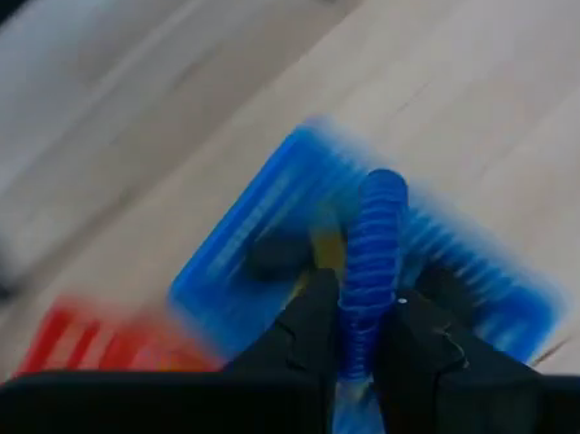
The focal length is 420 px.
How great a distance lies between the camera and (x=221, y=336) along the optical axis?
0.216m

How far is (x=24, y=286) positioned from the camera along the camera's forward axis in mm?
293

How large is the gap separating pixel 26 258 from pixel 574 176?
1.182 ft

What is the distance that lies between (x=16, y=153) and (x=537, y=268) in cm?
36.0

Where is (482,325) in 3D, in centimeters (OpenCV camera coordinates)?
(9.6, 5.4, 20.4)

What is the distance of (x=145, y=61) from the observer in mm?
307

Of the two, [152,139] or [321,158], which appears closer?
[321,158]

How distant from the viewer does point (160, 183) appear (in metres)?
0.289

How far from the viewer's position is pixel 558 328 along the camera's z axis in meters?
0.231

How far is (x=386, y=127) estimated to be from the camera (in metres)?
0.268

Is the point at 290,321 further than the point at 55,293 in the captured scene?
No

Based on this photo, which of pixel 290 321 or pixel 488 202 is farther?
pixel 488 202

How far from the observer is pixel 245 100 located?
0.945 feet

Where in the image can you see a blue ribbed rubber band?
(374, 242)

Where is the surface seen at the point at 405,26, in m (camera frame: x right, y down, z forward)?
(0.078, -0.128, 0.277)

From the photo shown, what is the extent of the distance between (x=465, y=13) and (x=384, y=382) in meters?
0.272

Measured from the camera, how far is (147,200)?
28.8cm

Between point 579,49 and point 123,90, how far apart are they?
307mm
